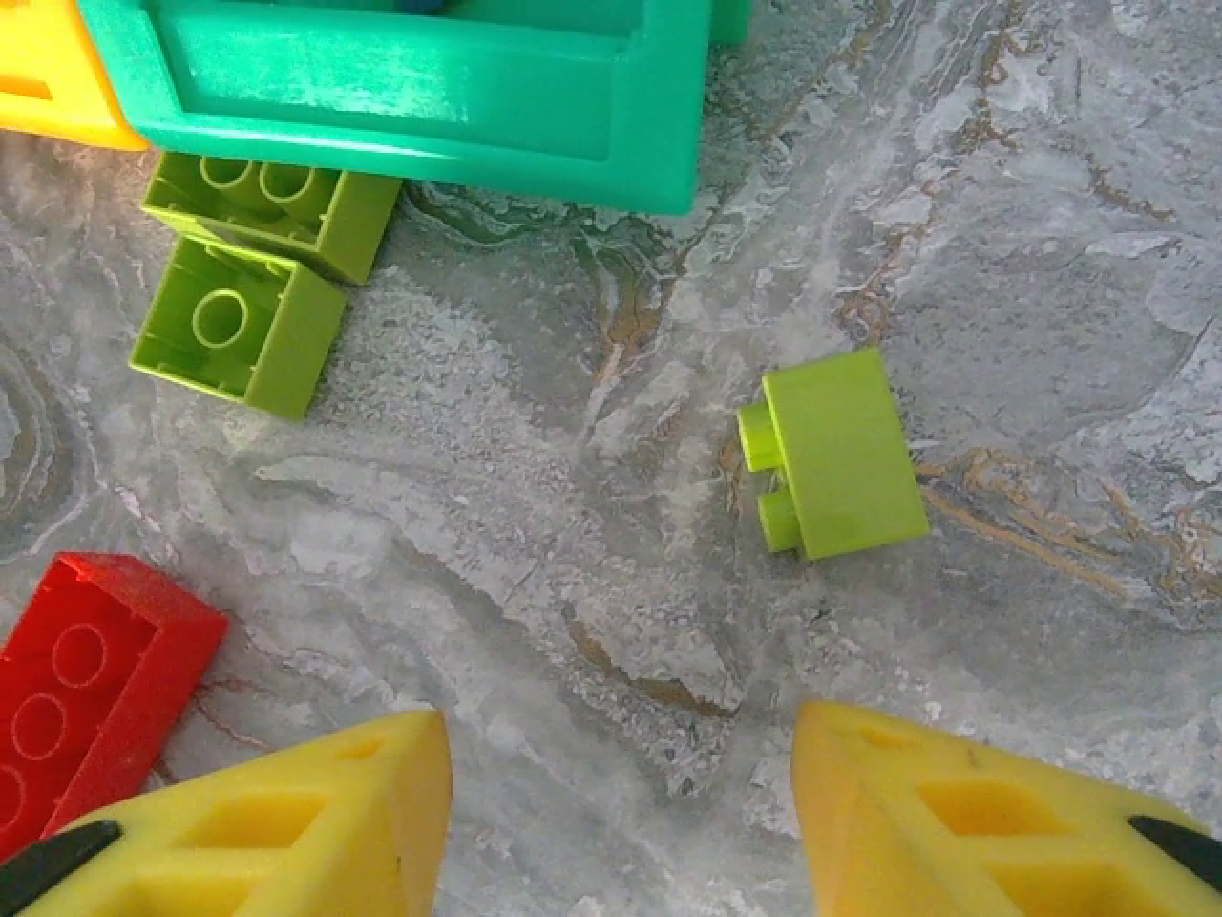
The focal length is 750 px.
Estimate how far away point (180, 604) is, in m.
0.16
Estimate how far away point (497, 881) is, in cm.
14.9
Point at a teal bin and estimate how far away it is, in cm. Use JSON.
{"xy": [566, 100], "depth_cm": 13.0}
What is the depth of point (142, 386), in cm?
18.4
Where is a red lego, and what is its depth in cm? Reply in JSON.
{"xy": [107, 650], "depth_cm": 14.9}
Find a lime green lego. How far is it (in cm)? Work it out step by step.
Location: (825, 430)
Opposite edges: (805, 366), (851, 551)
Size in pixels = sqrt((851 - 805)^2 + (551 - 366)^2) = 191 px
Physical size ≈ 3.1 cm
Distance from the camera = focal length * physical size / size in pixels = 750 * 3.1 / 191 = 12.2 cm
